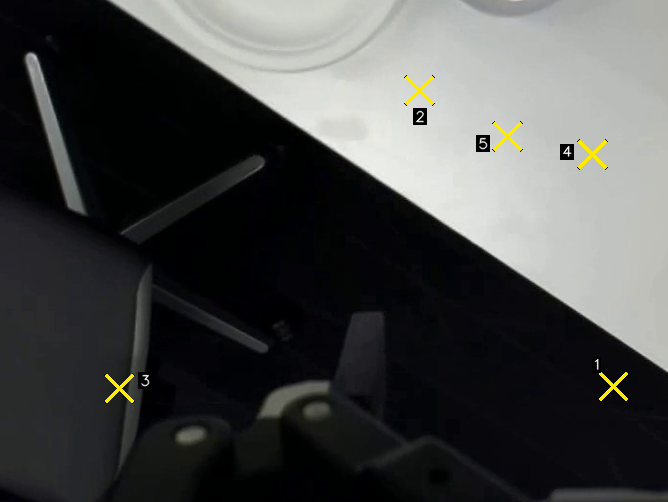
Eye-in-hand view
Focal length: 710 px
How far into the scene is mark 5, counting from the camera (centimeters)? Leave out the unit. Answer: 38.4
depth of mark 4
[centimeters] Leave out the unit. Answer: 37.7
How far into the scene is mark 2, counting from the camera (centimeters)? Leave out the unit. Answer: 38.5
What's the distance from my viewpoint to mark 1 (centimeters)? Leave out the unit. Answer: 128.5
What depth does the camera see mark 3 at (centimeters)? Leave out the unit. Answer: 88.5
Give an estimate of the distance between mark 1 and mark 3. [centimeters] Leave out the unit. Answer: 88.2
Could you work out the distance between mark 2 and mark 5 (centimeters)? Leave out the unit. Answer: 5.5
